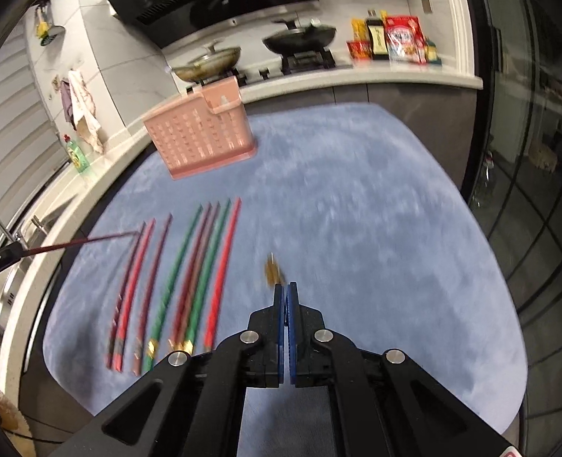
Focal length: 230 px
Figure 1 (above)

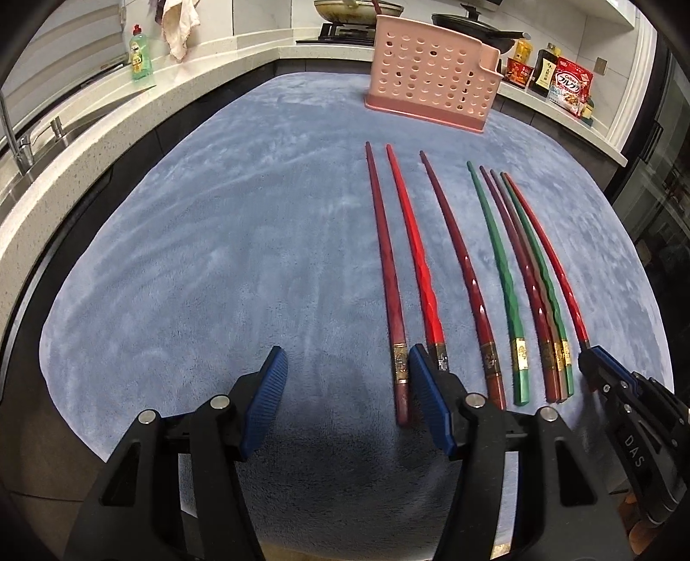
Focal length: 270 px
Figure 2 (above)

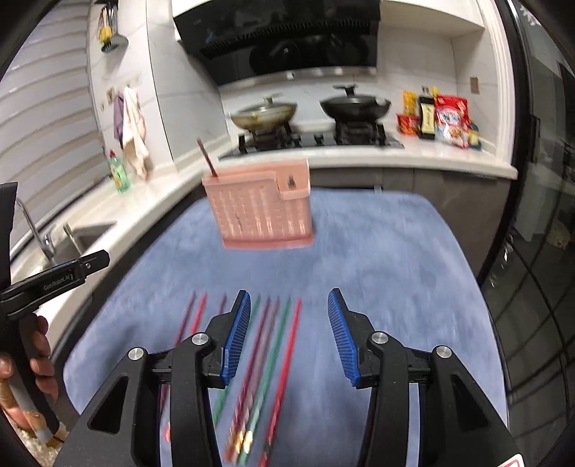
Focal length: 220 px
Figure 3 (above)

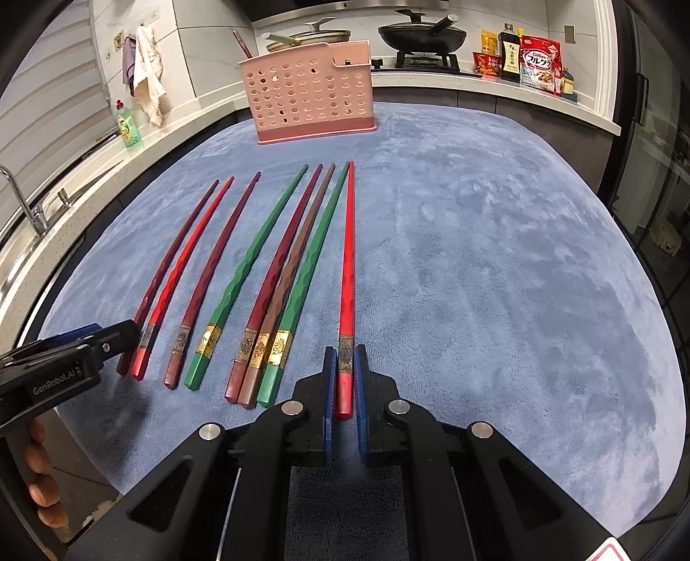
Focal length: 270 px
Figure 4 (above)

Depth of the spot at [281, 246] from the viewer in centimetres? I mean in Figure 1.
24.1
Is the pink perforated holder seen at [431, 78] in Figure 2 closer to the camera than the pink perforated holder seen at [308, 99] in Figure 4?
Yes
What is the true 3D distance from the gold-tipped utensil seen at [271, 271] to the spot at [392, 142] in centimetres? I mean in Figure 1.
29.5
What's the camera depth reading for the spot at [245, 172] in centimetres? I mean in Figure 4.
28.7
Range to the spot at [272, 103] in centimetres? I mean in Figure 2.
31.5
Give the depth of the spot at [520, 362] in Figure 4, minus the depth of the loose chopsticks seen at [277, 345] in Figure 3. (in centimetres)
-15.0
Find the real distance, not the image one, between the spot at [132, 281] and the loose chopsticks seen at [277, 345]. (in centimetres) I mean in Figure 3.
35.5
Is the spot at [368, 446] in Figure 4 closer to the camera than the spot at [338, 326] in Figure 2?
Yes
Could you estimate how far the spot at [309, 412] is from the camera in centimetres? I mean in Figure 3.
18.6
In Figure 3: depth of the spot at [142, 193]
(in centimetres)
71.9
